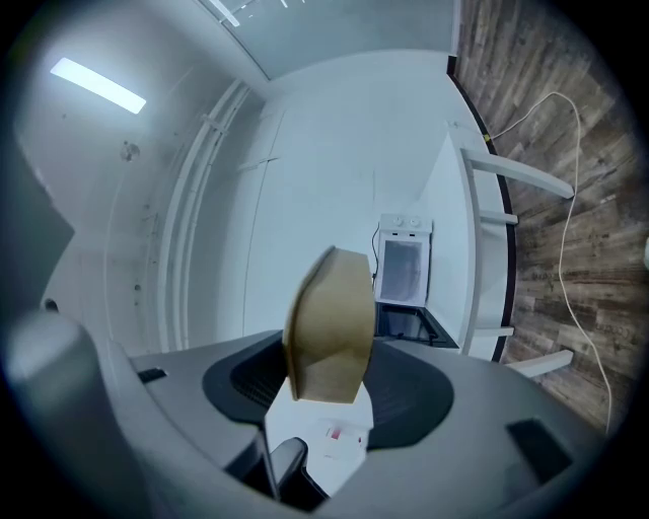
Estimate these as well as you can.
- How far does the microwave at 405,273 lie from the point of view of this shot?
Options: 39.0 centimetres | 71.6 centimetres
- 71.6 centimetres
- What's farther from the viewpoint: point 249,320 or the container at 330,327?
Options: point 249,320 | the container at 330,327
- point 249,320
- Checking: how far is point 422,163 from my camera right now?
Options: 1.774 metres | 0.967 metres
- 0.967 metres
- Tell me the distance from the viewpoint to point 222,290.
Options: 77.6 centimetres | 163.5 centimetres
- 163.5 centimetres
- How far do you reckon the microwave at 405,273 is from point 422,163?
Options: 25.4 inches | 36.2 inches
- 36.2 inches
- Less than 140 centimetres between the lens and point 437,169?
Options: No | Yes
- Yes
